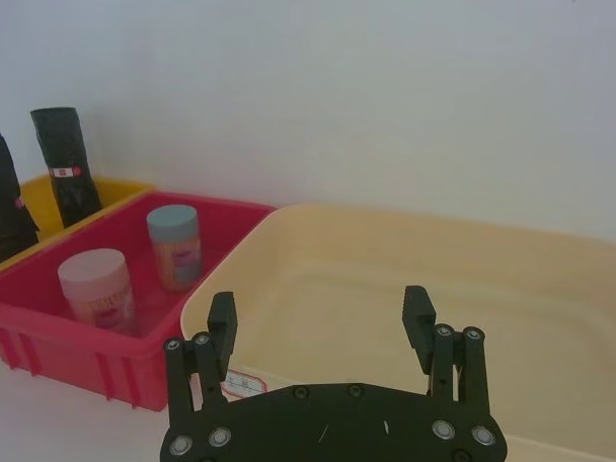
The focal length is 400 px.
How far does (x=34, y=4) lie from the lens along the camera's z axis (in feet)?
1.522

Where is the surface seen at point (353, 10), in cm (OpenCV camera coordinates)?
(4.1, -20.1, 35.8)

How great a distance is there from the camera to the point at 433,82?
14.26 inches

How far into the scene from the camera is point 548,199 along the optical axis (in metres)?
0.371

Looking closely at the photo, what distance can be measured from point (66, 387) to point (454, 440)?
313 millimetres

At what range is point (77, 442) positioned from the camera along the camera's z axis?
10.68 inches

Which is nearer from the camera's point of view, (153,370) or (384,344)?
(153,370)

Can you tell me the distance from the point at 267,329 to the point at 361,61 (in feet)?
0.880

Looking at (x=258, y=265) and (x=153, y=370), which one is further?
(x=258, y=265)

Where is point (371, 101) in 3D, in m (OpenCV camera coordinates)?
(0.062, -0.127, 0.390)

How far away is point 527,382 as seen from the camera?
12.58 inches

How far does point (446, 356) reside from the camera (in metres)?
0.142

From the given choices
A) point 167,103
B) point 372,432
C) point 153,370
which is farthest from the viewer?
point 167,103

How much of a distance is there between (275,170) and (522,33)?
0.269 m

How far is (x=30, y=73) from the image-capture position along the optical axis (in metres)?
0.511

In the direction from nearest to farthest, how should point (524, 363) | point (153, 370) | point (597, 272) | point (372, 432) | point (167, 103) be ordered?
point (372, 432)
point (153, 370)
point (524, 363)
point (597, 272)
point (167, 103)

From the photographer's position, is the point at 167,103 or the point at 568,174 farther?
the point at 167,103

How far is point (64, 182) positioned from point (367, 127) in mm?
359

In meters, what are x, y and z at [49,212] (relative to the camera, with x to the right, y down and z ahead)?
(-0.345, -0.025, 0.522)

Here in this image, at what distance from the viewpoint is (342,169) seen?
1.415 ft

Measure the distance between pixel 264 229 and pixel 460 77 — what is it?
0.230 m

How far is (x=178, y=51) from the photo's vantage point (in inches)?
17.05

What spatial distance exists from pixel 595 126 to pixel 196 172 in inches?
16.28
